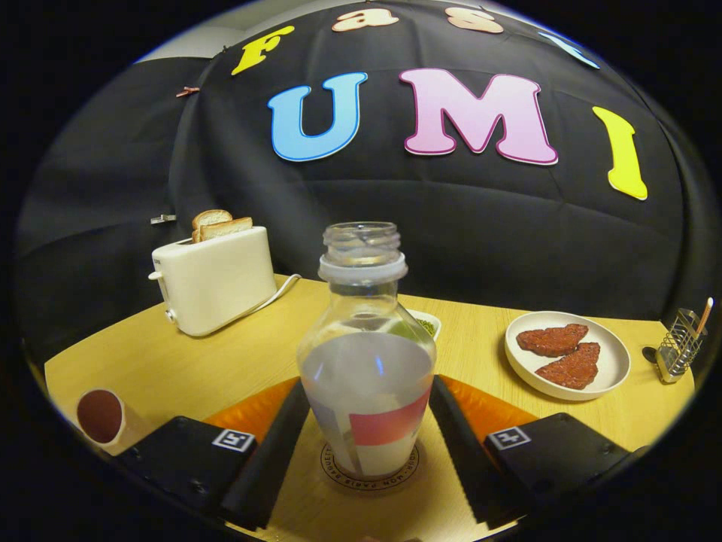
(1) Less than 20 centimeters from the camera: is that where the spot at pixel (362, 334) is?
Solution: yes
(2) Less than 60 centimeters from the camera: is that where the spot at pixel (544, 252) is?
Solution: yes
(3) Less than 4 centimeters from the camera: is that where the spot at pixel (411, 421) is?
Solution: no
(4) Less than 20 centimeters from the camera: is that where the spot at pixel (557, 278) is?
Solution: no
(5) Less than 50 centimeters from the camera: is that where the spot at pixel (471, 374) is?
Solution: yes
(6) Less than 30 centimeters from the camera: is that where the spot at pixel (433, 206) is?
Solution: no
